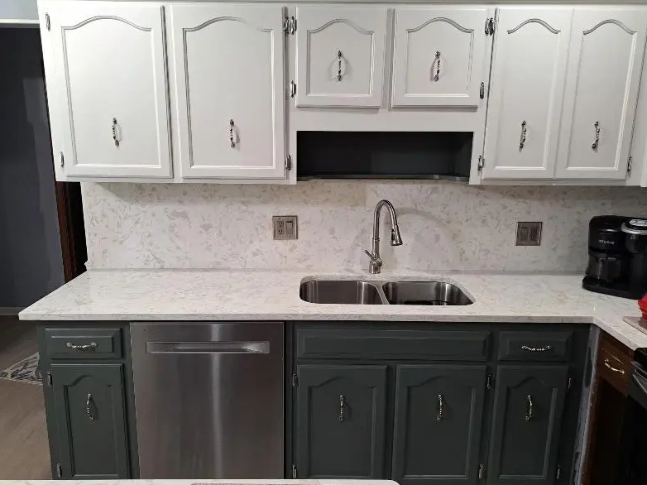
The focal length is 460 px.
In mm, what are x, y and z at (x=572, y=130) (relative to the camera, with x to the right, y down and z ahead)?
(1087, -489, 1978)

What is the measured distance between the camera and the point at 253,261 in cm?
240

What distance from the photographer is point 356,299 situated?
7.76ft

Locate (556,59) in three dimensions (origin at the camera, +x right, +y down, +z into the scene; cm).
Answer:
(98, -77, 191)

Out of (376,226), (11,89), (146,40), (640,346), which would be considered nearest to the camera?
(640,346)

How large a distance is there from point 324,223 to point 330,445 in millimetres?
1053

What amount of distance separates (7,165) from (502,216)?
393 cm

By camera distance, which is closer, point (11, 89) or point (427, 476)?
point (427, 476)

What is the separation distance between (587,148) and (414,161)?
78 cm

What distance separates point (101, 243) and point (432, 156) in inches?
69.8

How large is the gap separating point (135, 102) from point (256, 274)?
0.97 metres

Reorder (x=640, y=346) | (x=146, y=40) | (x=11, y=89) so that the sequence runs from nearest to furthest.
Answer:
(x=640, y=346) → (x=146, y=40) → (x=11, y=89)

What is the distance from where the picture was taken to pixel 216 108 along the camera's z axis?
1.96 m

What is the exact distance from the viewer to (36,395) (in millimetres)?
2878

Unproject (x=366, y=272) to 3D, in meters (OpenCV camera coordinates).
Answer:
(0.22, 0.16, 2.39)

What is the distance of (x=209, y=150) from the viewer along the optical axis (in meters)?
2.00

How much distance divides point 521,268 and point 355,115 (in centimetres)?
123

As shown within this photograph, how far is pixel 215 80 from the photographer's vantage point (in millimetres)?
1930

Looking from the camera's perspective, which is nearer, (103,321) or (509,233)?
(103,321)

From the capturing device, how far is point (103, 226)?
2353 millimetres

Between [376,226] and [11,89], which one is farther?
[11,89]

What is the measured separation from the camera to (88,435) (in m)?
1.92

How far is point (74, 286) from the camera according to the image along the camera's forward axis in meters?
2.13
